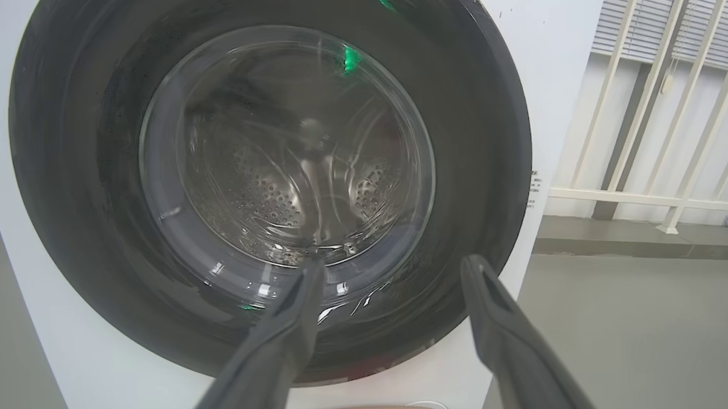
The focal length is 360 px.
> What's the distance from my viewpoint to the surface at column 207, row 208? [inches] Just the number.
17
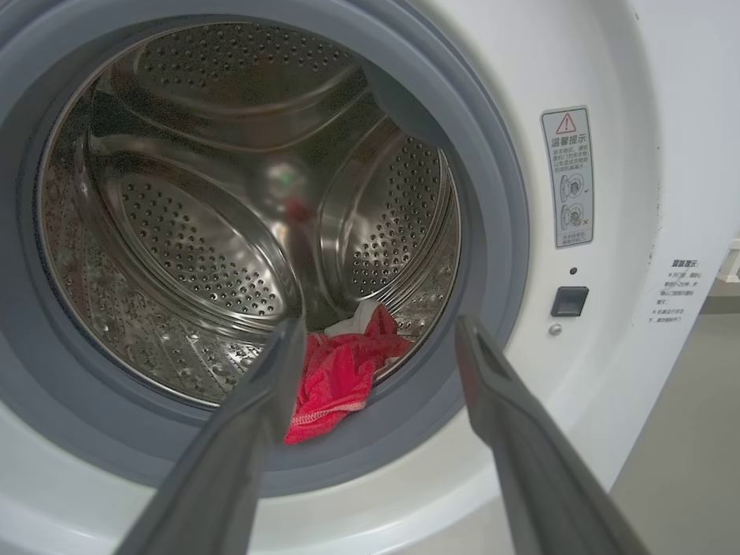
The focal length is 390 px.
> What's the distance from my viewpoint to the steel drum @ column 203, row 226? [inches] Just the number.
21
